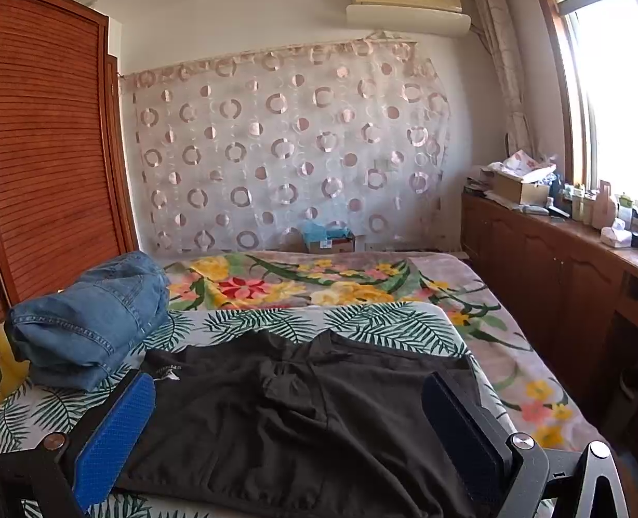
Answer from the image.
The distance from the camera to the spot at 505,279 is 1.59m.
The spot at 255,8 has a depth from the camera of 1.81m.
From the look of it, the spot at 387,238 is 2.18m from the camera.
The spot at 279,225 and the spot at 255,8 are 1.65m apart.
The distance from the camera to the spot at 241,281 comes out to 1.35m.
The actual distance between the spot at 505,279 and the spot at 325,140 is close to 1.39m.
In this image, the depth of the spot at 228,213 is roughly 2.24m.
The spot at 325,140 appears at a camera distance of 2.08m.
